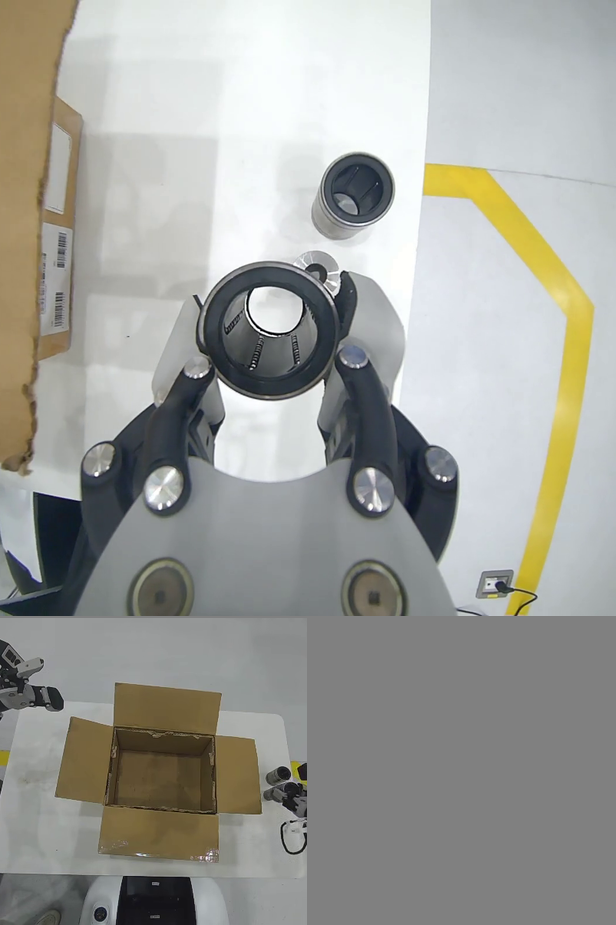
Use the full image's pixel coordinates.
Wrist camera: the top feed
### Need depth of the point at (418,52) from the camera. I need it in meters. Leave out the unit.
0.242

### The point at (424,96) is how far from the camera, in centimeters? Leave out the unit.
24.7

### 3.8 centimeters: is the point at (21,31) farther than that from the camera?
yep

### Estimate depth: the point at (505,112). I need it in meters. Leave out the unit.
0.821

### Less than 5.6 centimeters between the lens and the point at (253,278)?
nope

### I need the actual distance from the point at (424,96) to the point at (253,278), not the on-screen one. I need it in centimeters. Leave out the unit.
26.6

